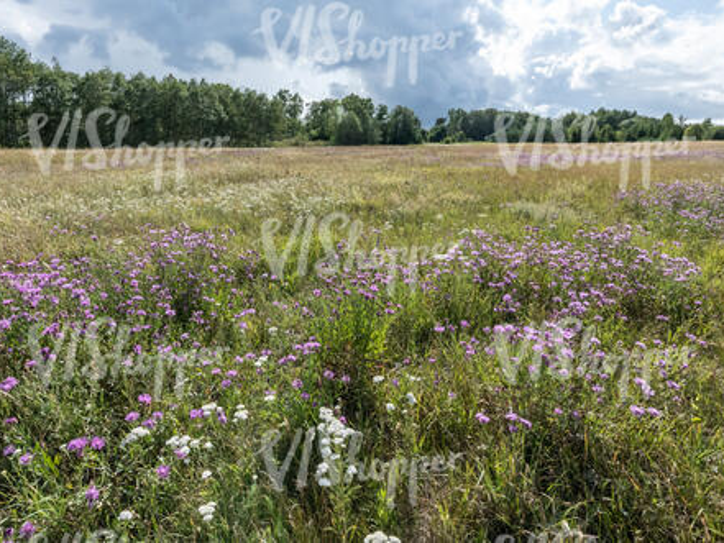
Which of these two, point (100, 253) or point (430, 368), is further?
point (100, 253)

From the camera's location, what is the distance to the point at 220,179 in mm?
13628

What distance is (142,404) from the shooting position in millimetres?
2539

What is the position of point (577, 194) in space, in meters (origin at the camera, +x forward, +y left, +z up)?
(10.74, -5.11, 1.87)

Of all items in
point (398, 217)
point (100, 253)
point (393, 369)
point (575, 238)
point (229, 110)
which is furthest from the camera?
point (229, 110)

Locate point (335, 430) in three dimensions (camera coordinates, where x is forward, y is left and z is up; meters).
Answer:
(2.13, 0.15, -0.82)

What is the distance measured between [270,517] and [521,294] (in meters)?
3.44

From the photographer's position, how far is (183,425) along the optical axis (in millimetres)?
2337

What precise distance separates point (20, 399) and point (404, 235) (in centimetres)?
571

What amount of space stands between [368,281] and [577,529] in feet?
8.46

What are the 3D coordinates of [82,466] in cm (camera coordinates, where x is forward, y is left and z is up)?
(197, 142, -99)

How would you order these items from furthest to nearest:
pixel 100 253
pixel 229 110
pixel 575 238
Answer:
pixel 229 110
pixel 575 238
pixel 100 253

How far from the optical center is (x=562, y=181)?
498 inches

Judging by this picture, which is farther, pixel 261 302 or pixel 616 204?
pixel 616 204

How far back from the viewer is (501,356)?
114 inches

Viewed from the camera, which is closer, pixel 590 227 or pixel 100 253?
pixel 100 253

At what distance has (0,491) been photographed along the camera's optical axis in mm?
1952

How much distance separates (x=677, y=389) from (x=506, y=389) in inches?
39.9

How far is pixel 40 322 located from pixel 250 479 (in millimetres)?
2114

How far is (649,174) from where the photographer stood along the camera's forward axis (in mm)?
14817

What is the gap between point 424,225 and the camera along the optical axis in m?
7.31

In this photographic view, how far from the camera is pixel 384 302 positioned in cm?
374

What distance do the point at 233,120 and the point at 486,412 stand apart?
8160 centimetres
